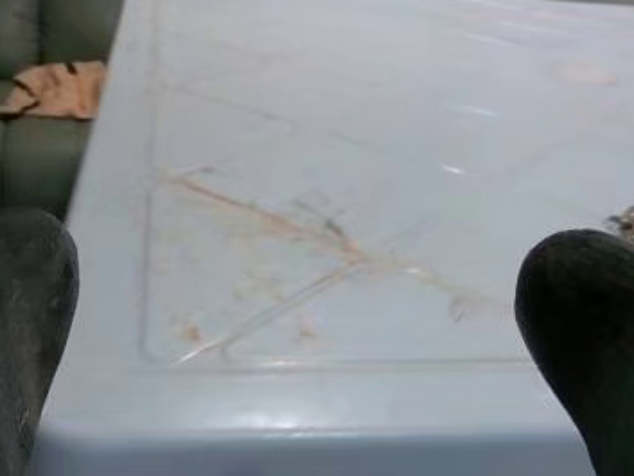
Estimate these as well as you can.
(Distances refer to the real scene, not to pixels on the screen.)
distance the spot at 4,351 to the spot at 304,317: 19 cm
distance from camera to the spot at 52,246: 9 cm
the spot at 606,272-to-spot at 135,351 depth gap: 14 cm
the spot at 338,284 rearward offset from the spot at 4,351: 21 cm
distance between the spot at 338,284 and the spot at 8,257: 21 cm
distance camera to the spot at 8,257: 8 cm
depth at the spot at 304,317: 26 cm
